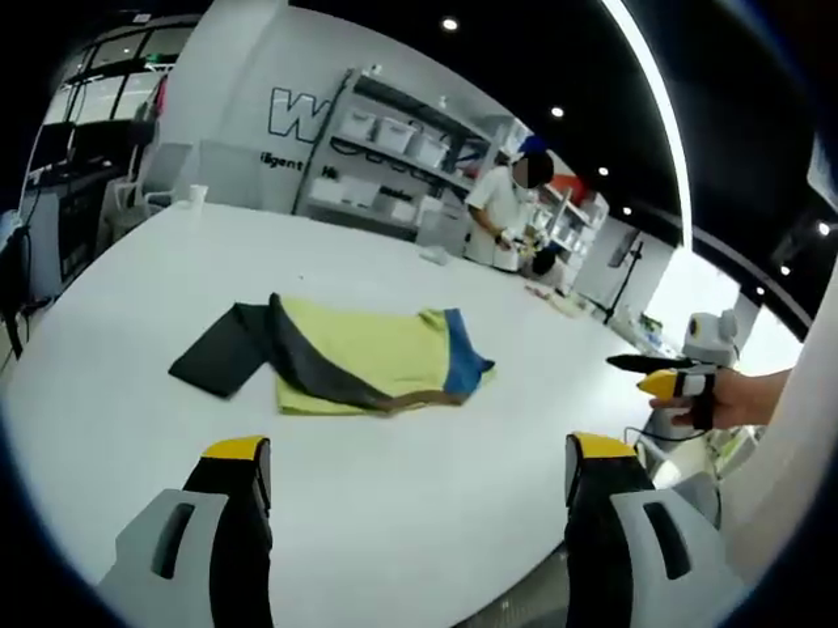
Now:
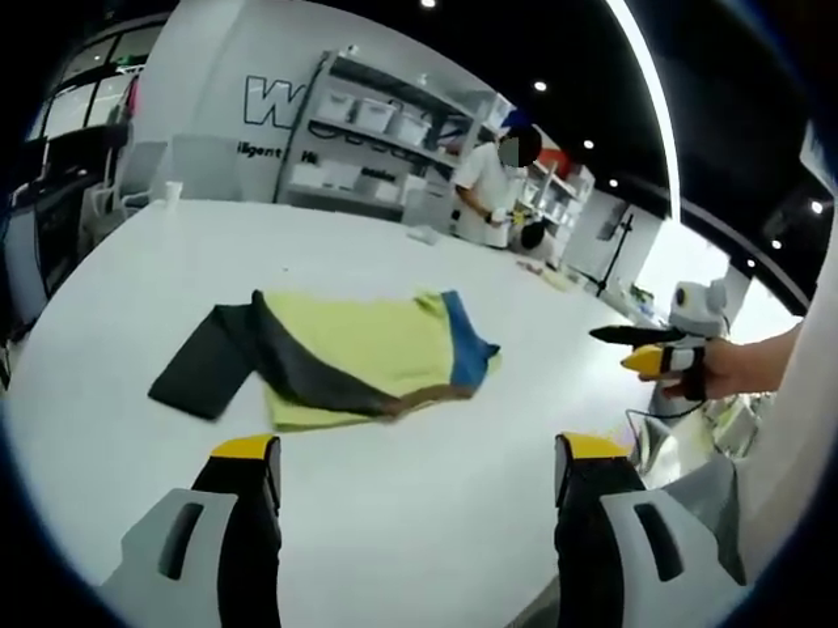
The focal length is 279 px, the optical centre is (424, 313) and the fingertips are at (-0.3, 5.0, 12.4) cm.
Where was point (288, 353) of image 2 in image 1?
[298, 350]
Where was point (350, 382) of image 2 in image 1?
[351, 380]
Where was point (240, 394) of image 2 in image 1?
[252, 379]
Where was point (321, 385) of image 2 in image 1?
[325, 380]
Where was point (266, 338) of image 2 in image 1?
[280, 335]
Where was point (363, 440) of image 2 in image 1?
[360, 430]
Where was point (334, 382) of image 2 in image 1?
[337, 379]
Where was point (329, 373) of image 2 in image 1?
[333, 371]
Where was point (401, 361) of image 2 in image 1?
[401, 368]
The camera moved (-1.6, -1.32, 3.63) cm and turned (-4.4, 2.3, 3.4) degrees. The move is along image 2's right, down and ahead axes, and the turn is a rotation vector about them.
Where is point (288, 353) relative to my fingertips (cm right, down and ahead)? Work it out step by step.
Match in image 1: (298, 350)
Lens distortion: small
With the camera's turn undone = (298, 350) rotated by (4.4, -2.3, -3.4) degrees = (287, 337)
Parallax in y = 337 - 353 = -16 px
Pixels from centre = 337 - 313 = 24 px
Depth = (focal length * move down - pixels from centre * move ahead) / parallax = (279 * (-1.32) - 24 * 3.63) / (-16) = (-368.28 - 87.12) / (-16) = -455.4 / (-16) = 28.5 cm
Right of the camera: about -15.3 cm
Down from the camera: about 4.5 cm
Offset = (right, down, depth) - fingertips = (-15.3, 4.5, 28.5) - (-0.3, 5.0, 12.4) = (-15.0, -0.5, 16.1) cm
Would the fingertips close on that exact spot? no
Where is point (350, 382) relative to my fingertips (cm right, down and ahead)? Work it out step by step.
Match in image 1: (351, 380)
Lens distortion: small
With the camera's turn undone = (351, 380) rotated by (4.4, -2.3, -3.4) degrees = (344, 363)
Parallax in y = 363 - 382 = -19 px
Pixels from centre = 363 - 313 = 50 px
Depth = (focal length * move down - pixels from centre * move ahead) / parallax = (279 * (-1.32) - 50 * 3.63) / (-19) = (-368.28 - 181.5) / (-19) = -549.78 / (-19) = 28.9 cm
Right of the camera: about -8.1 cm
Down from the camera: about 7.5 cm
Offset = (right, down, depth) - fingertips = (-8.1, 7.5, 28.9) - (-0.3, 5.0, 12.4) = (-7.8, 2.5, 16.5) cm
Would the fingertips close on that exact spot? no
